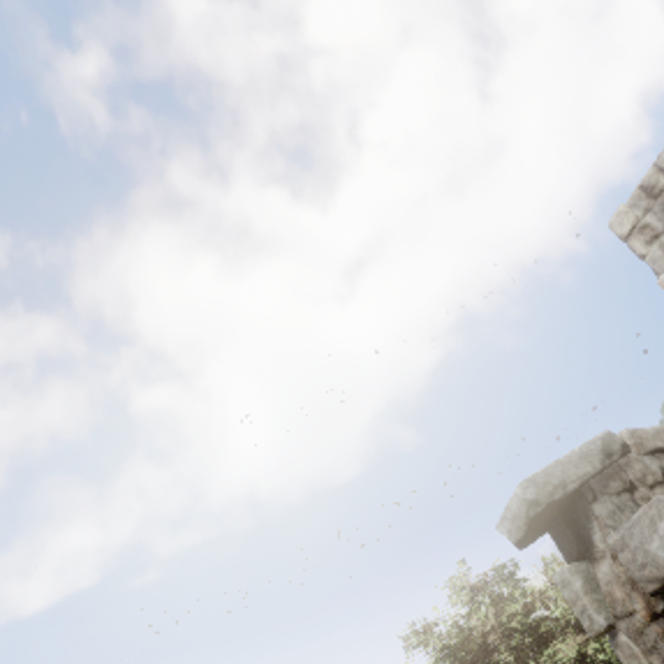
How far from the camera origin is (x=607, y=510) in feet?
16.9

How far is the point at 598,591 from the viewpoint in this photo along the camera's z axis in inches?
194

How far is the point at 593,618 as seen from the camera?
189 inches

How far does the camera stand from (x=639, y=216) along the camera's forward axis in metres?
11.3

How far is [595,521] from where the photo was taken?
509 centimetres

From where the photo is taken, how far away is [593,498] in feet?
17.0

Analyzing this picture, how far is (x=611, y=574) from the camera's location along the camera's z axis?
16.0 feet

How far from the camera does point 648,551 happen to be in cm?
467
